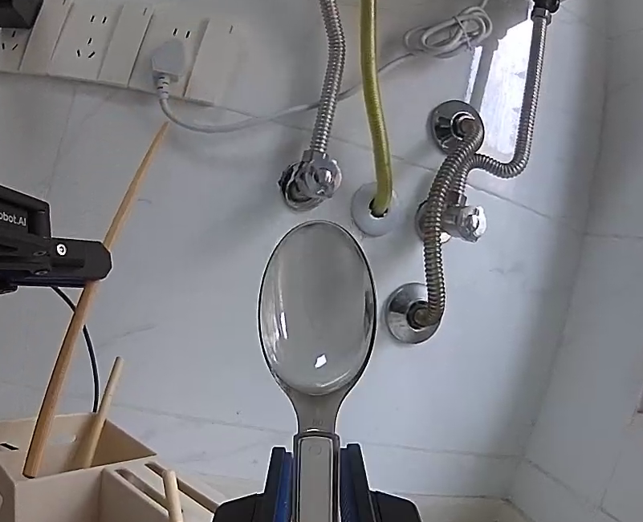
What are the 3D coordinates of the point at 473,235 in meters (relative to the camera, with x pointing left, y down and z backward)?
(-0.139, -0.026, -0.441)

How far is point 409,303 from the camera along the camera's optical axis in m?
0.50

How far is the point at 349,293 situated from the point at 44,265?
0.432 feet

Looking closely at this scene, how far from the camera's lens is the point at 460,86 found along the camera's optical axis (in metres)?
0.51

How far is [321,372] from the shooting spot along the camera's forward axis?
0.13m

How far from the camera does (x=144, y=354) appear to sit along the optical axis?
1.460 ft

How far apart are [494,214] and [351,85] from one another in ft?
0.70

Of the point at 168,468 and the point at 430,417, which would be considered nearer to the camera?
the point at 168,468

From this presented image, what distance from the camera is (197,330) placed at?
457mm

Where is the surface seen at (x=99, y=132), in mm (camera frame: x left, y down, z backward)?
(206, -128, -423)

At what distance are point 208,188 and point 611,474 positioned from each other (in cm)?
51.0

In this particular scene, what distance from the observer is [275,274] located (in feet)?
0.44

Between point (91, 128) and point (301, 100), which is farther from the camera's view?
point (301, 100)

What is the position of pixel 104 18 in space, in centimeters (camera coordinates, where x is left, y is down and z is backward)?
(20.6, -24.6, -40.9)

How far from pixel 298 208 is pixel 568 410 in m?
0.39

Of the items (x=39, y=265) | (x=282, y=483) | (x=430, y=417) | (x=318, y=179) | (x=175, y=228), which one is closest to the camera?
(x=282, y=483)

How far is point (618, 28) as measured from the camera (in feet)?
1.82

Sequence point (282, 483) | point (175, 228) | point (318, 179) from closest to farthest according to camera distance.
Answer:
1. point (282, 483)
2. point (318, 179)
3. point (175, 228)

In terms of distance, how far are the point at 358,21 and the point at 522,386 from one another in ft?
1.51

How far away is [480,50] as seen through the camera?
518 millimetres

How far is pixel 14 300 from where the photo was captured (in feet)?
1.34

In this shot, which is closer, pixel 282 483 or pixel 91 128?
pixel 282 483

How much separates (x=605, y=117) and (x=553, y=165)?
5.05 inches
